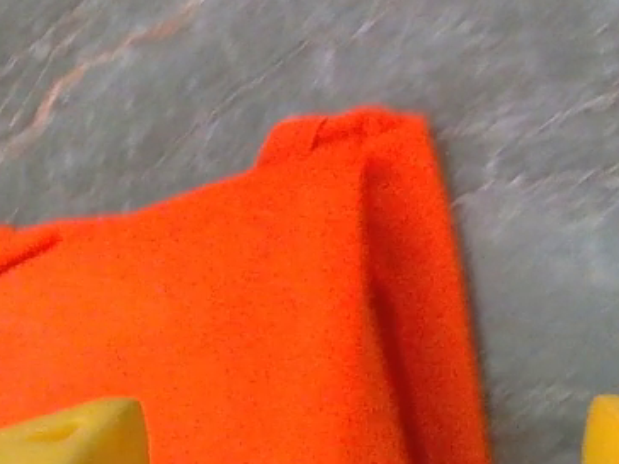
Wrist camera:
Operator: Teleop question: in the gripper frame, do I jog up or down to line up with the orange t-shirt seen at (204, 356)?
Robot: down
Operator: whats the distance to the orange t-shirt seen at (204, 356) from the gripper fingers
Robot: about 7.3 cm
